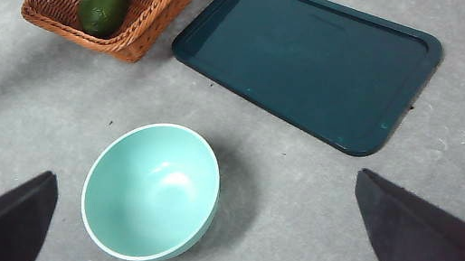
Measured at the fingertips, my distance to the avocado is 407 mm.
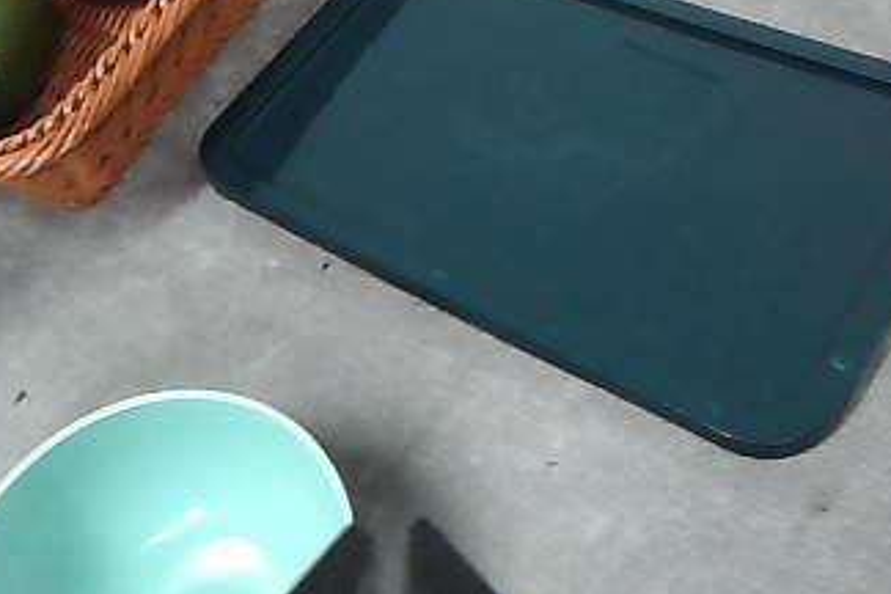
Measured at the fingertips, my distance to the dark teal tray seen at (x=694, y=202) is 335 mm.
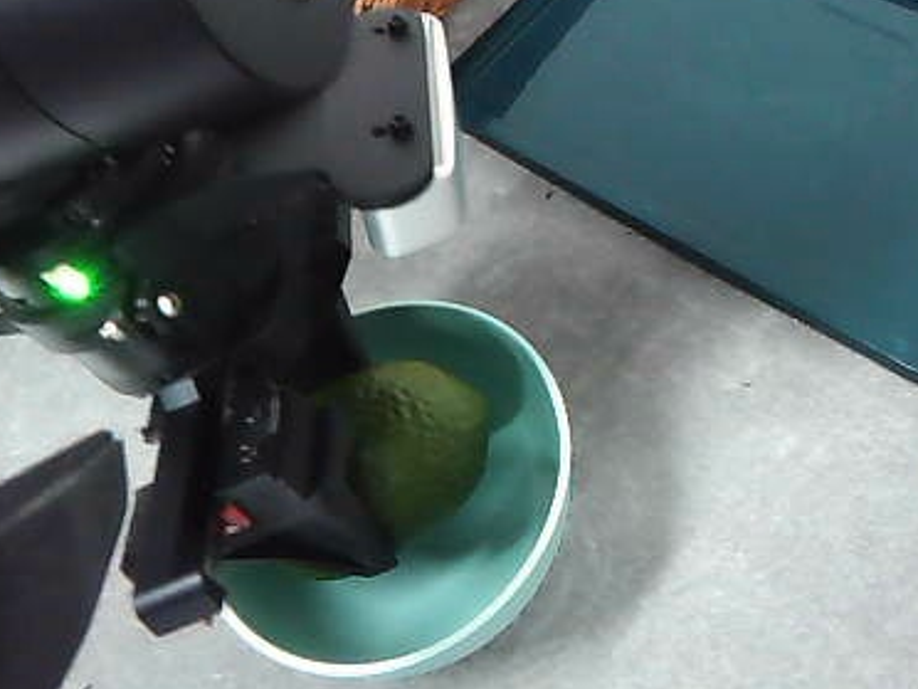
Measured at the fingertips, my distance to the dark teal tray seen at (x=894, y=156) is 338 mm.
